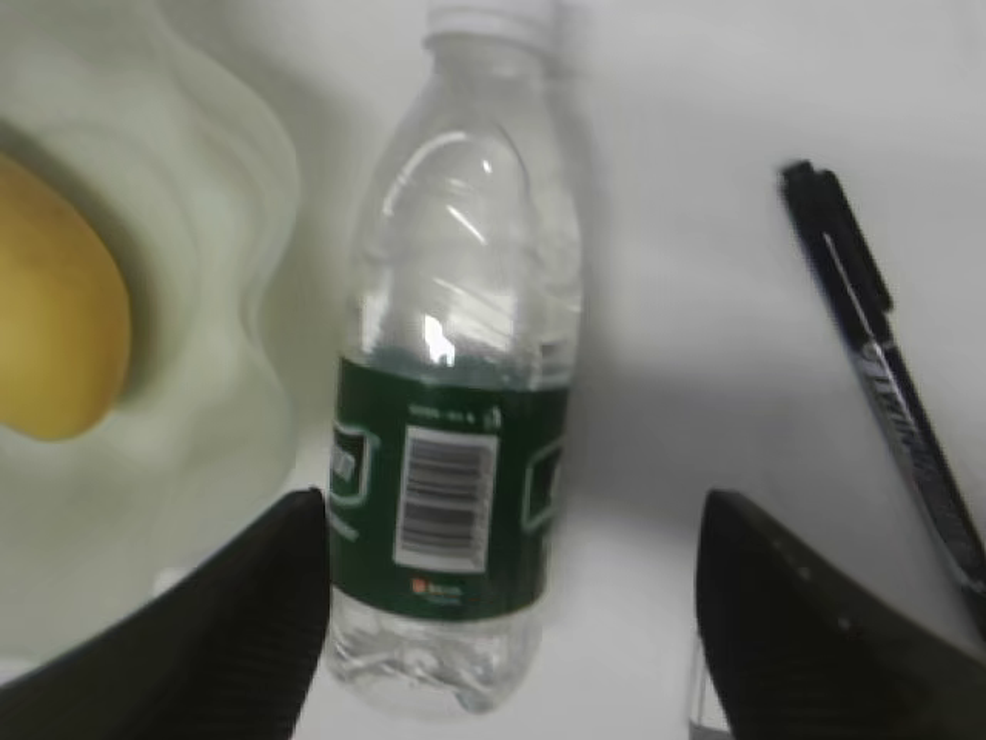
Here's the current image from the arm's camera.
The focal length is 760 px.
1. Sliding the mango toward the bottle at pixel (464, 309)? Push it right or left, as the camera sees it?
right
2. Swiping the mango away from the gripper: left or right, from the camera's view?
left
